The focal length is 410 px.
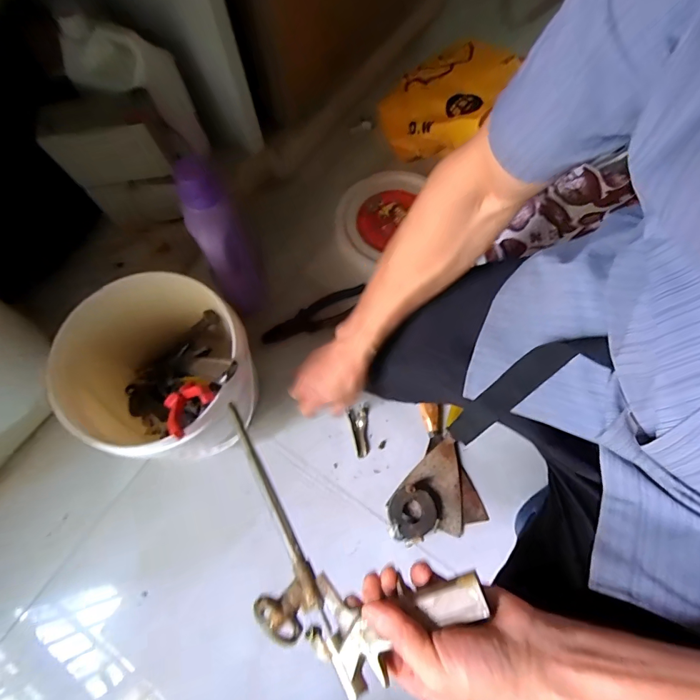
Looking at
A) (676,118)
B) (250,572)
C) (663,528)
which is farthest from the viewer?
(250,572)

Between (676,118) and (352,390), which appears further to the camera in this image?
(352,390)

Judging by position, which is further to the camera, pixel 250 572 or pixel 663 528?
pixel 250 572

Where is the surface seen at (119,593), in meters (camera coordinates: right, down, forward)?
(-0.328, 0.348, 0.590)

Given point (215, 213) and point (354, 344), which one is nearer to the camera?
point (354, 344)

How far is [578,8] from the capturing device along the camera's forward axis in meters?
0.23

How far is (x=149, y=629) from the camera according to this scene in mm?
585

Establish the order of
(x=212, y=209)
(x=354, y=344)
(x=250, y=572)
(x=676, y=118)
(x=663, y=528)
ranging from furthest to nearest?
(x=250, y=572) > (x=212, y=209) > (x=354, y=344) > (x=663, y=528) > (x=676, y=118)

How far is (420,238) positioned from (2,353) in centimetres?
57.5

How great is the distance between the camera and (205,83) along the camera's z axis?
74.3cm

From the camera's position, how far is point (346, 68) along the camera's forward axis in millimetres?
765

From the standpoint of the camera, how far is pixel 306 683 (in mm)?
582

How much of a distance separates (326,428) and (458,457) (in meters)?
0.21

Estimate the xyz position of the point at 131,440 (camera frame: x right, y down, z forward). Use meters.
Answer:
(-0.320, 0.132, 0.606)

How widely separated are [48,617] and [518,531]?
68.4 cm

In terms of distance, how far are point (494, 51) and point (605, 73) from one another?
1.917 ft

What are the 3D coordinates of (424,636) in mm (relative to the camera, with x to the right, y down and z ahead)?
(52, 198, 287)

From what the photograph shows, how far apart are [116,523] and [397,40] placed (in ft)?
3.29

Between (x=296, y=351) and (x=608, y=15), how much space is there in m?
0.56

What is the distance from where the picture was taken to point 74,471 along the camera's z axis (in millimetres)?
637

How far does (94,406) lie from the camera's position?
57.4 centimetres

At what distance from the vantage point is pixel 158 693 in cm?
55.7

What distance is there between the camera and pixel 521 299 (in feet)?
1.43
